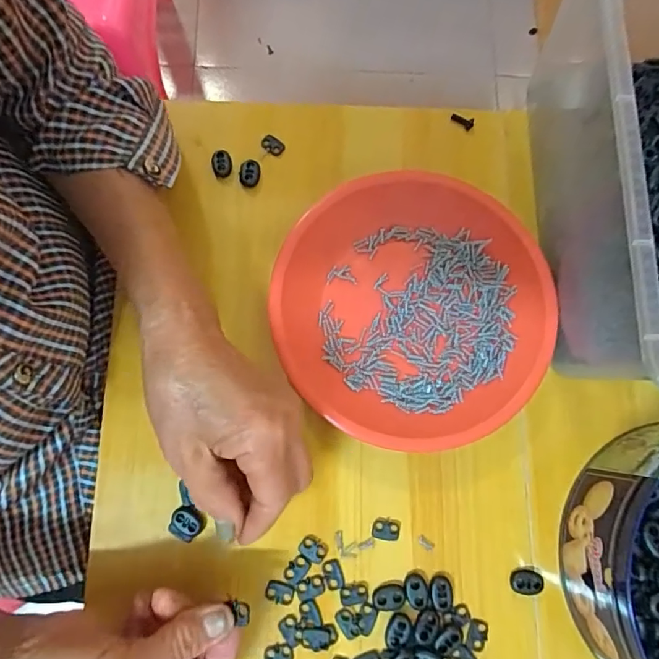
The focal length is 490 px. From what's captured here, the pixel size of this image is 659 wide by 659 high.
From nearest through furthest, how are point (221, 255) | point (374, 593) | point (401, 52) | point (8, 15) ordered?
point (8, 15), point (374, 593), point (221, 255), point (401, 52)

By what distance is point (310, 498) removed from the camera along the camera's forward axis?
0.34 meters

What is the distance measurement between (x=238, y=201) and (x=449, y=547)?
291mm

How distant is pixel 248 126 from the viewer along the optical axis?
38.6 centimetres

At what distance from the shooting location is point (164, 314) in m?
0.26

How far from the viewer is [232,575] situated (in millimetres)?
325

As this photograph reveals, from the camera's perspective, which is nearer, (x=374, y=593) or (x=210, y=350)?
(x=210, y=350)

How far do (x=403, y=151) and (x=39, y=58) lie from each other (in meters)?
0.25

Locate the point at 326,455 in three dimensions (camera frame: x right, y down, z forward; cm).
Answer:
(-0.2, 8.7, 33.9)

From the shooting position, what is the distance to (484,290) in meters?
0.36

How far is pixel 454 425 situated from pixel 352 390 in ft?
0.24

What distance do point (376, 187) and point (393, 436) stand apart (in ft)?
0.58

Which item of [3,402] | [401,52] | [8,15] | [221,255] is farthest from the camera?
[401,52]

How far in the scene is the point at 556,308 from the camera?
34.5 cm

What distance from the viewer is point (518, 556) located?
33.3 centimetres

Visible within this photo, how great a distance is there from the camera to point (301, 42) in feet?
3.11

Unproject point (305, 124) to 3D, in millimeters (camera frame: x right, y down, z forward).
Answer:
(-20, -164, 395)

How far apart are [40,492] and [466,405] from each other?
0.31 metres

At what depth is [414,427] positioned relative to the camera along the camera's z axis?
330mm

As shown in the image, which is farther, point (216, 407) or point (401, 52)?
point (401, 52)

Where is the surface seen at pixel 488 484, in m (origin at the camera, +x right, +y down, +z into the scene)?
(0.108, 0.106, 0.336)

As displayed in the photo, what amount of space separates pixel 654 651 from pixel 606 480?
91 millimetres

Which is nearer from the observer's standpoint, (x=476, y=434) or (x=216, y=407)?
(x=216, y=407)
